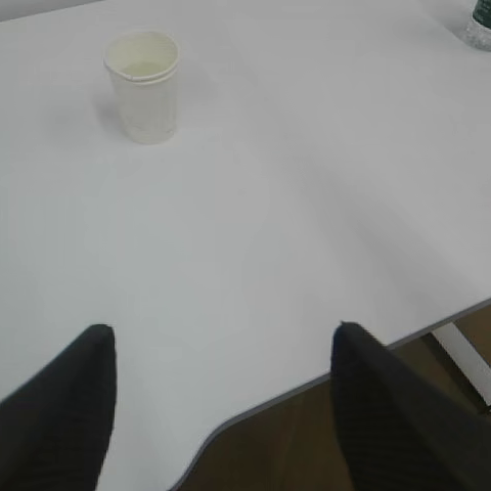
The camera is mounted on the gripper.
**Considering only the paper cup at (145, 86) and the white table leg at (466, 363), is the white table leg at (466, 363) in the foreground or the background?**
the background

**If this photo were printed mirror-reversed across a two-page spread, which page would the paper cup at (145, 86) be on, right or left?**
right

**To set a block down between the paper cup at (145, 86) and the white table leg at (466, 363) in the image, which side of the paper cup at (145, 86) should it go on, right or left?**
right

